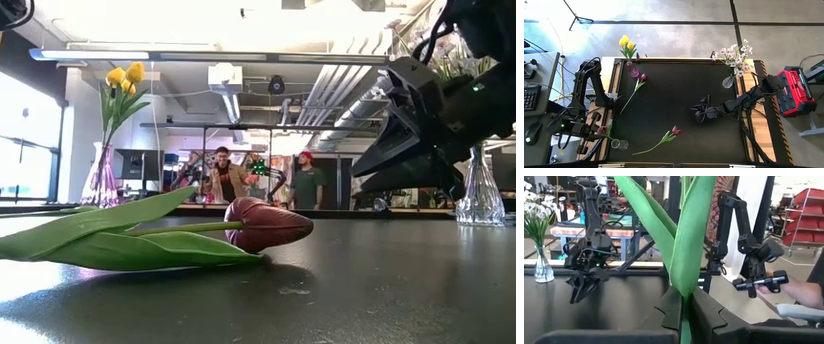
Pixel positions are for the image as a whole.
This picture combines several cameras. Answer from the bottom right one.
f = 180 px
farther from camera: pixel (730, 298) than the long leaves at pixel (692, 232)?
Yes

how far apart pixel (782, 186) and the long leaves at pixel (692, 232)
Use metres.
~4.910 metres

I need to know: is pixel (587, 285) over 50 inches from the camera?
No

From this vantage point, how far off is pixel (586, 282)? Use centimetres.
It's roughly 54.7 centimetres from the lens.

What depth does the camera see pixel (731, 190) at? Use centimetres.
About 329.8 centimetres.

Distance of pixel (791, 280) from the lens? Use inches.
Its depth is about 27.0 inches.

